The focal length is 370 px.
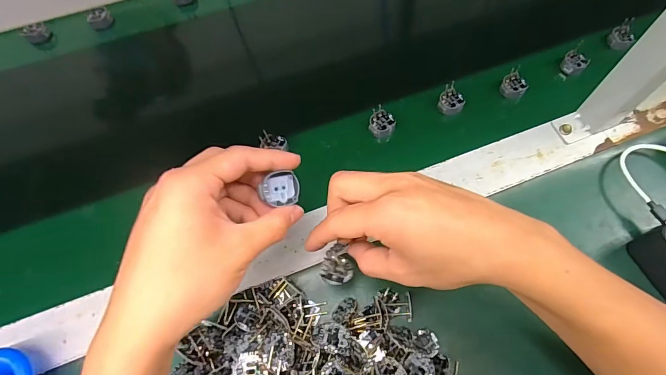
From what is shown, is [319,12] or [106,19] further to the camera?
[319,12]

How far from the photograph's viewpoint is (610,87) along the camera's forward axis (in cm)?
32.0

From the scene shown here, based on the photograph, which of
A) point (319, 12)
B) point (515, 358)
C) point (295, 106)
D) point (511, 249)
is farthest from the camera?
point (295, 106)

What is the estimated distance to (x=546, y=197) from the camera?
1.123 feet

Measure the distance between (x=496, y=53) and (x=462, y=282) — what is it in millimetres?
834

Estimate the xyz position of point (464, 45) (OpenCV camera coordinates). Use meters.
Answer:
(0.335, -0.362, 0.918)

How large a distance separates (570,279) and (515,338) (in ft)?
0.352

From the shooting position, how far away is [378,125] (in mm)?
393

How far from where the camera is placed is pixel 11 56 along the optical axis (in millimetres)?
546

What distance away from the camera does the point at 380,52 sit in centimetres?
100.5

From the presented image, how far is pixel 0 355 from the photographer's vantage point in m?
0.310

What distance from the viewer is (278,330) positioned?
0.300 m

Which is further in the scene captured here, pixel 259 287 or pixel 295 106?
pixel 295 106

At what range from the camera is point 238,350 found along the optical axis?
29.3 centimetres

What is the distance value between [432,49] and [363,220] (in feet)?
2.807

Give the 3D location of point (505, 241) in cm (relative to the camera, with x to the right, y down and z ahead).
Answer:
(10.1, 3.2, 21.2)

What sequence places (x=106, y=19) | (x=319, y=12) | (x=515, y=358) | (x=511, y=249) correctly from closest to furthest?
(x=511, y=249)
(x=515, y=358)
(x=106, y=19)
(x=319, y=12)

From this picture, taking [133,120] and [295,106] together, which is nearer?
[133,120]

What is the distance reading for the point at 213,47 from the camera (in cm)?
102.2

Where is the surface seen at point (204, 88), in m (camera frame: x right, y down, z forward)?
(-0.356, -0.276, 1.066)

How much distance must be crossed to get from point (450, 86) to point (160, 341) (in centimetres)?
34.4

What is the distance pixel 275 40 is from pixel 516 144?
0.834 meters

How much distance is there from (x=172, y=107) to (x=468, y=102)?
2.791ft
